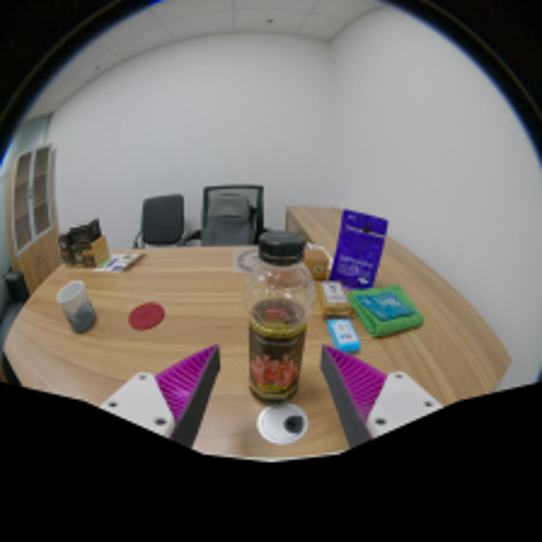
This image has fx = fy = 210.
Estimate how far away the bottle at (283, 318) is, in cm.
20.2
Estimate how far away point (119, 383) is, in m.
0.241
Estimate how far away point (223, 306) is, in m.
0.460
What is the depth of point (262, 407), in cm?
25.4
